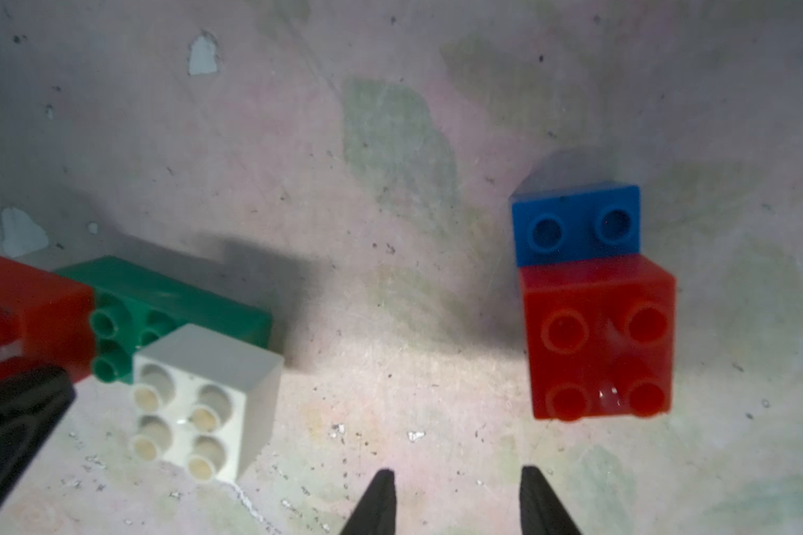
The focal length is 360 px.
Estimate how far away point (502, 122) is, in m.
0.105
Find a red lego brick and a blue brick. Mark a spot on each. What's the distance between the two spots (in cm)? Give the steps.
Red lego brick: pixel (598, 305), depth ≈ 7.7 cm
Blue brick: pixel (577, 224), depth ≈ 9.0 cm
Difference in the image plane ≈ 1.8 cm
Depth difference = 9.0 − 7.7 = 1.3 cm
Straight-line distance = √(difference in the image plane² + depth difference²) = √(1.8² + 1.3²) = 2.2 cm
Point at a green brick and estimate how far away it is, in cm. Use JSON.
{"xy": [146, 303], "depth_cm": 11.1}
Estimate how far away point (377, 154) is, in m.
0.111
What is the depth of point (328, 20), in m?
0.103
